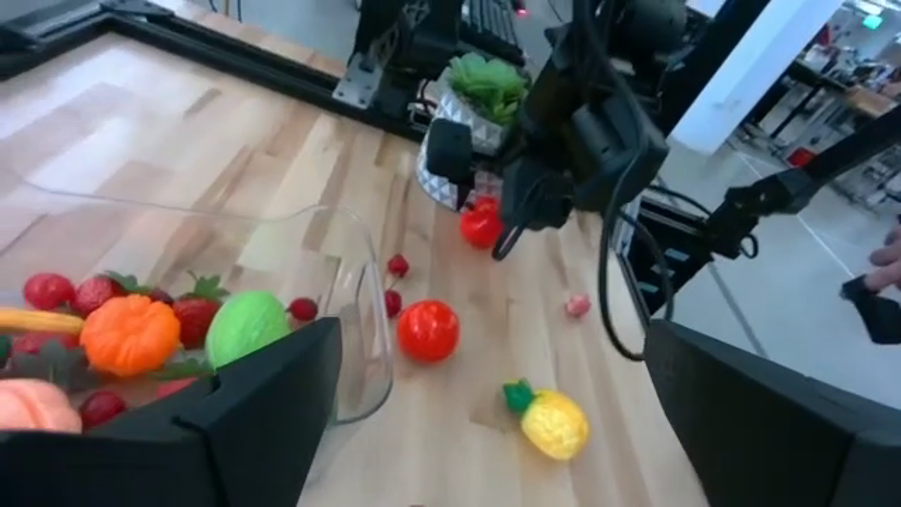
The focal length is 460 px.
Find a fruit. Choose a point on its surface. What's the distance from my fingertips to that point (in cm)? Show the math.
Where the fingertips would meet: at (496, 338), depth ≈ 11.0 cm
Fruit: at (482, 223), depth ≈ 51.7 cm
Forward = object depth - fingertip depth = 51.7 - 11.0 = 40.7 cm
Right of the fingertips ≈ 2.1 cm
Down from the fingertips ≈ -5.9 cm
Straight-line distance = √(forward² + right² + down²) = √(40.7² + 2.1² + (-5.9)²) = 41.2 cm
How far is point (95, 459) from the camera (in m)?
0.042
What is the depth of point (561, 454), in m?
0.349
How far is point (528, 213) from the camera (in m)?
0.397
